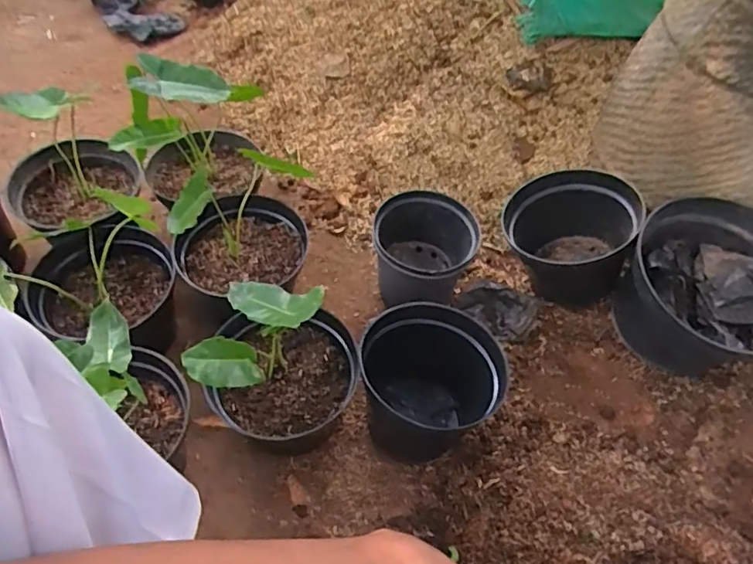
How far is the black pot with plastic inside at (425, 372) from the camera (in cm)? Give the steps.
Edge pixels: (429, 301), (429, 460)
Real size ≈ 20.4 cm
Size in pixels = 460 - 301 = 159 px
Focal length ≈ 570 px
Depth = focal length · real size / size in pixels = 570 · 20.4 / 159 = 73.1 cm
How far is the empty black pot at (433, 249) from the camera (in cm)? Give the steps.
Edge pixels: (427, 190), (427, 301)
Real size ≈ 16.3 cm
Size in pixels = 301 - 190 = 111 px
Depth = focal length · real size / size in pixels = 570 · 16.3 / 111 = 83.7 cm
